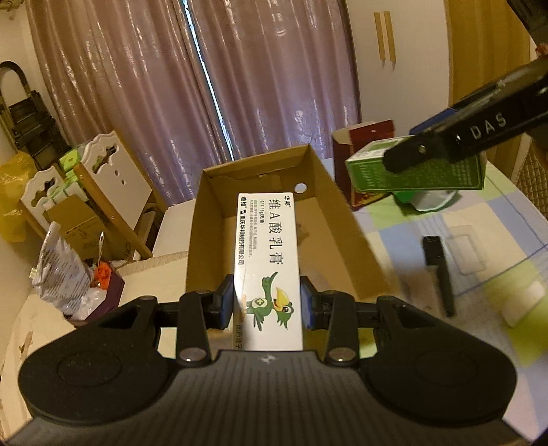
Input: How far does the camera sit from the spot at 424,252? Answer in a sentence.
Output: I'd say 0.367 m.
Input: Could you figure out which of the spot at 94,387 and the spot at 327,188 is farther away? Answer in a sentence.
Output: The spot at 327,188, it's more distant.
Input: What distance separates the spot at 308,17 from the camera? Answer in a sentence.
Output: I'd say 1.010 m.
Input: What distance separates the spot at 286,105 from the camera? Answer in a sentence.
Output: The camera is 1.360 m from the spot at 286,105.
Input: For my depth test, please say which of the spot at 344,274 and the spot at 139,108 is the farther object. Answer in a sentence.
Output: It's the spot at 139,108.
